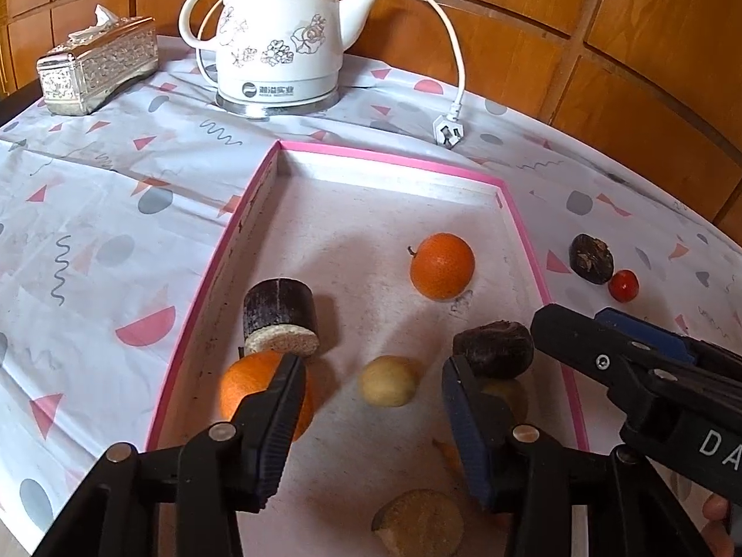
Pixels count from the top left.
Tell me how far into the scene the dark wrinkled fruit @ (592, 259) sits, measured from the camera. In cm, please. Depth: 25.7 cm.
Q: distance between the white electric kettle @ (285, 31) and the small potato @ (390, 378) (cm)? Estimated: 32.2 cm.
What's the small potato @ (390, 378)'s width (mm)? It measures about 26 mm.
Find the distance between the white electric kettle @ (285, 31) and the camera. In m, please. 0.288 m, roughly.
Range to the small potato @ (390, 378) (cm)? Somewhere near 14.9 cm.
